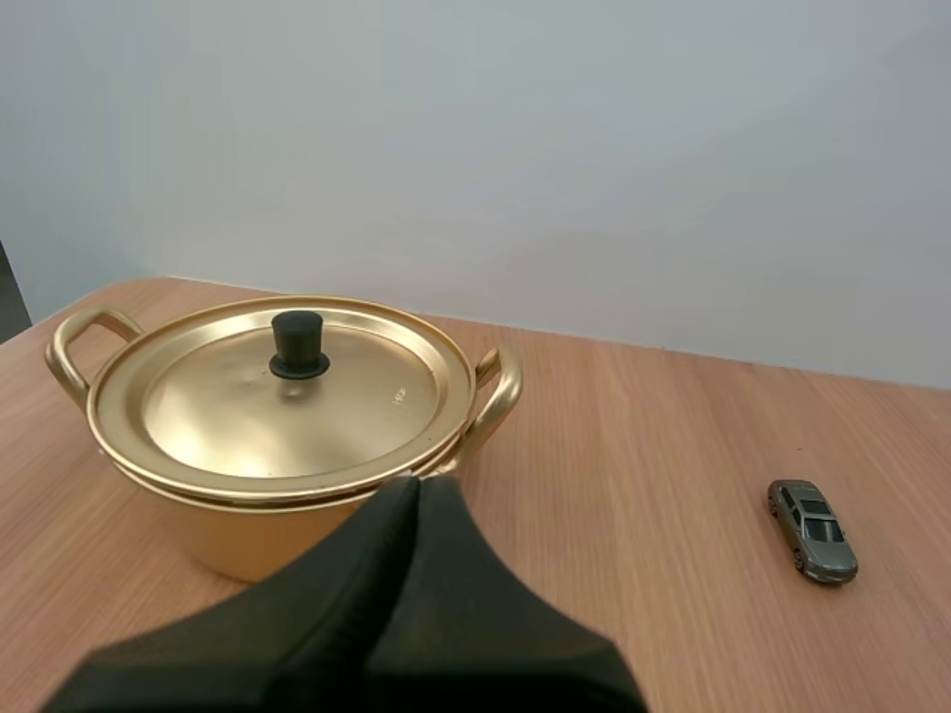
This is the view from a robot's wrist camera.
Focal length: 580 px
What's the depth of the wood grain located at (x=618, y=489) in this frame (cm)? It's roughly 33.0 centimetres from the lens.
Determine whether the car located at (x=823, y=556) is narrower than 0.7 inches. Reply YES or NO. NO
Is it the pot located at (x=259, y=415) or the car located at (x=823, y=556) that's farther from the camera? the car
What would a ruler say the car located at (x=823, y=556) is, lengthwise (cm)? I'd say 5.7 centimetres.
